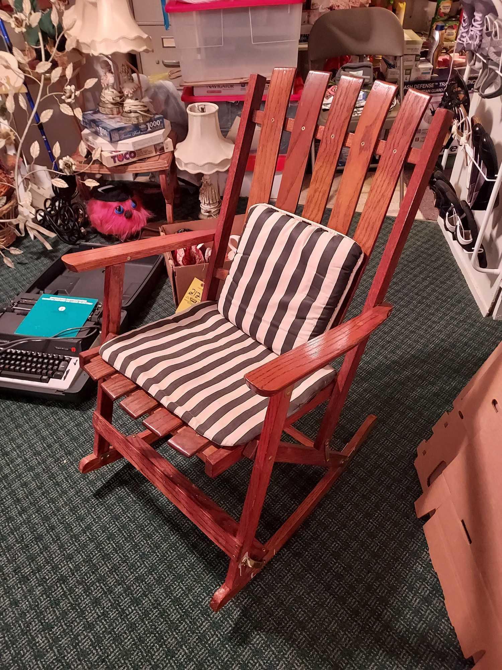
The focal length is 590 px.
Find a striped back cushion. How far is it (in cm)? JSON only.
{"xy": [286, 278], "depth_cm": 138.3}
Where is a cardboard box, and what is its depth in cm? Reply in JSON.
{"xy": [192, 270], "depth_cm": 188.5}
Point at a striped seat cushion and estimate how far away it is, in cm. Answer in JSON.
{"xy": [204, 372], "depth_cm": 131.0}
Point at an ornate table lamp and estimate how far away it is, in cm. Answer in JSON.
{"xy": [204, 154], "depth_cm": 213.1}
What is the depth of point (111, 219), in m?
2.256
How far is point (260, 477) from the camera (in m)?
1.151
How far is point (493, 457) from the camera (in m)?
1.259
